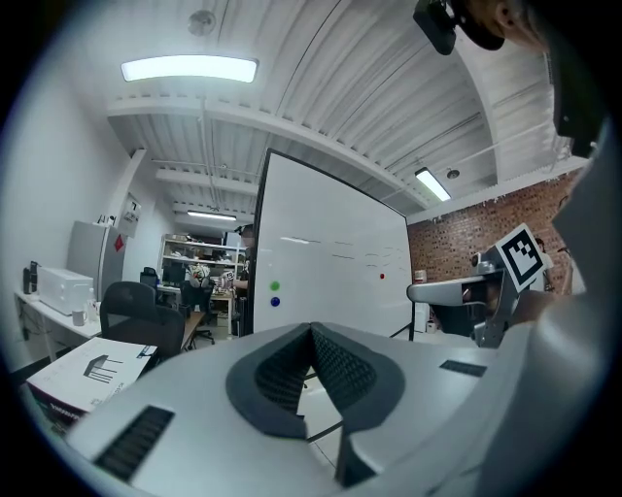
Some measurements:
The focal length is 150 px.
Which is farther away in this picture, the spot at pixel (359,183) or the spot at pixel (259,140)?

For the spot at pixel (359,183) versus the spot at pixel (259,140), the deeper object is the spot at pixel (359,183).

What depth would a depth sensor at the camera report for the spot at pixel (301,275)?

The camera's distance to the spot at pixel (301,275) comes out to 0.53m.

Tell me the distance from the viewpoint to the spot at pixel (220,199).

Relative to the camera, the spot at pixel (220,199) sits at a depth of 3.36m.

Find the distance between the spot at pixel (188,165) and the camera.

Measured from the camera, the spot at pixel (188,165) is 2.03m away.

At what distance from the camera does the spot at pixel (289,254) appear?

The camera's distance to the spot at pixel (289,254) comes out to 0.52m.

